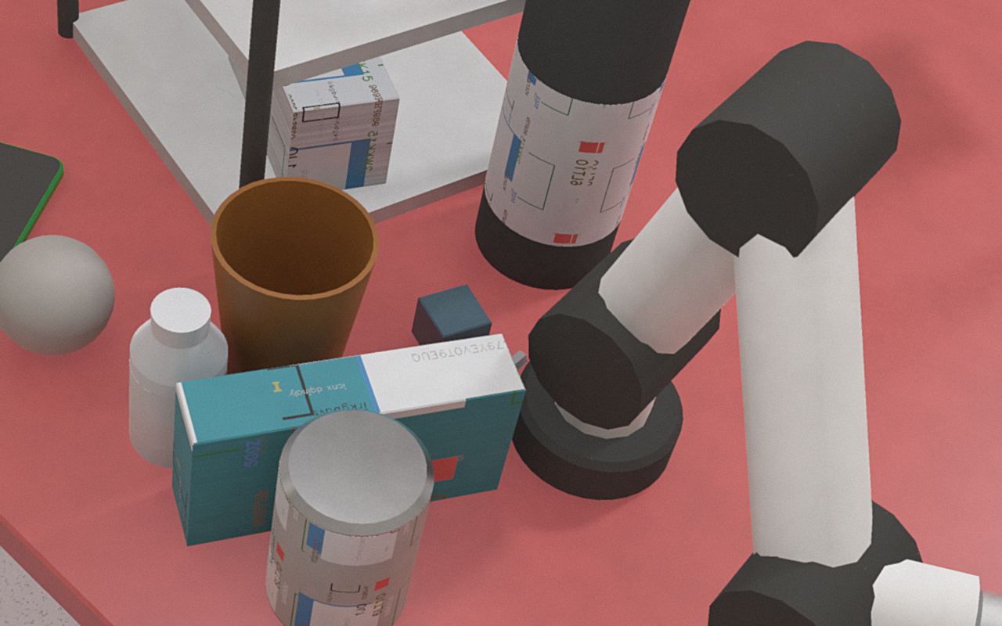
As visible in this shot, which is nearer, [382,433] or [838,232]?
[838,232]

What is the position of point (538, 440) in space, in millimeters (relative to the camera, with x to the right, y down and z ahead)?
(21, 70, 935)

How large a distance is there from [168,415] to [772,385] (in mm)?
318

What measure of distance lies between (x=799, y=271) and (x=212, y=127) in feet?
1.516

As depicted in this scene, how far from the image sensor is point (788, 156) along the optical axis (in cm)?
72.5

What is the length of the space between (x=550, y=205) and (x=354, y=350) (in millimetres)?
144

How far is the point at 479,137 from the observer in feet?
3.656

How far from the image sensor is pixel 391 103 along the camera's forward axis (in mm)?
1018

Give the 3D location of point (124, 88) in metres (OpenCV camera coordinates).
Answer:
(-0.241, -0.144, 1.089)

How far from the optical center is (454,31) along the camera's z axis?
97.5 cm

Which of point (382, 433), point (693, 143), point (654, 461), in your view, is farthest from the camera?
point (654, 461)

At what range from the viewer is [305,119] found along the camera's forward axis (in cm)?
100.2

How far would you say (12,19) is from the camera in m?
1.133

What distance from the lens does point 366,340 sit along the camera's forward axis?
1002 millimetres

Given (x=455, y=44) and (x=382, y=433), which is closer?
(x=382, y=433)

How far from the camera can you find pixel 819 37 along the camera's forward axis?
1.270 meters

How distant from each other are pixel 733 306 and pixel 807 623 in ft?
1.134
